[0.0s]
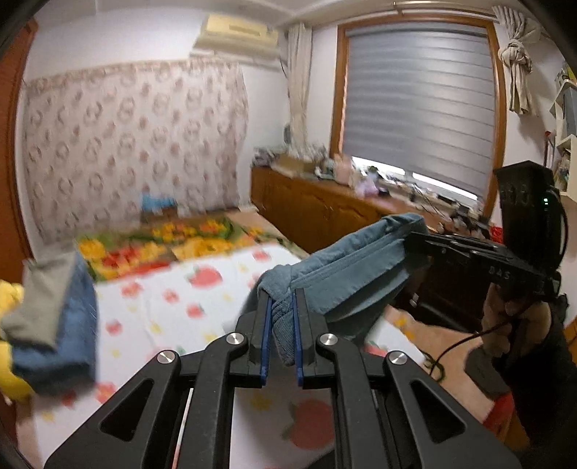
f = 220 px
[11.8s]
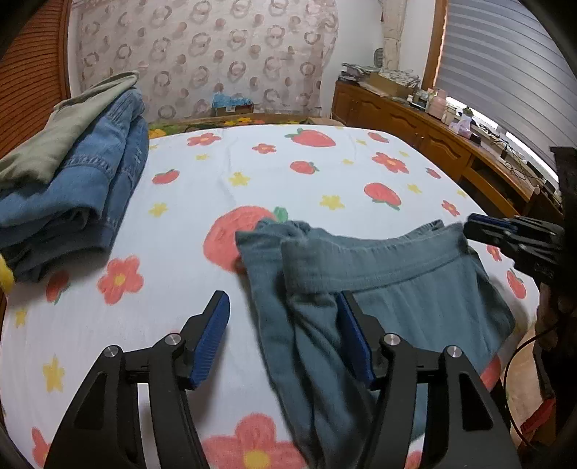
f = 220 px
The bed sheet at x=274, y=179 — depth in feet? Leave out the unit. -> 0.8
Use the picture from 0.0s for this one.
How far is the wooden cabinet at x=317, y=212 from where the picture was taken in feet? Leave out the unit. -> 5.7
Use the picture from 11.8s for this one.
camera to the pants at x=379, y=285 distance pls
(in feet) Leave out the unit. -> 0.4
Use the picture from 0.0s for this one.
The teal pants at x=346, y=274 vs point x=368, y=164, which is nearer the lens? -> teal pants at x=346, y=274
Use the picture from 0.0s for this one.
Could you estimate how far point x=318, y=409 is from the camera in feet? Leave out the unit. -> 0.8
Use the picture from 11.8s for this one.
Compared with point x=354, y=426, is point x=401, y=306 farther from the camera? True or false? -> true
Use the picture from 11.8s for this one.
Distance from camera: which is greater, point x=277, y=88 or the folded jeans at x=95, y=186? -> point x=277, y=88
